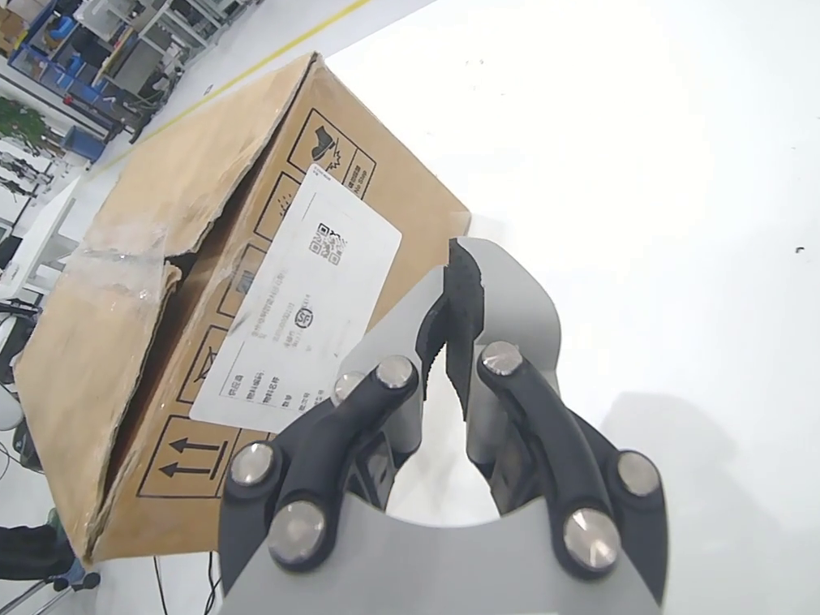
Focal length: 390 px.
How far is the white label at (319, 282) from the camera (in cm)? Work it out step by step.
Physical span: about 12.6 cm
Edges: (247, 427), (361, 200)
Apparent span = sqrt((361 - 247)^2 + (427 - 200)^2) = 254 px
Depth = focal length * physical span / apparent span = 390 * 12.6 / 254 = 19.3 cm
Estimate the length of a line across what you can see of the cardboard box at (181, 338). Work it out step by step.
Physical span: about 24.0 cm
Edges: (53, 498), (367, 109)
Apparent span = sqrt((367 - 53)^2 + (498 - 109)^2) = 500 px
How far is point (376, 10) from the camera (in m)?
2.178
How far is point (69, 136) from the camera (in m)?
4.982
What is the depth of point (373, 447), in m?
0.079
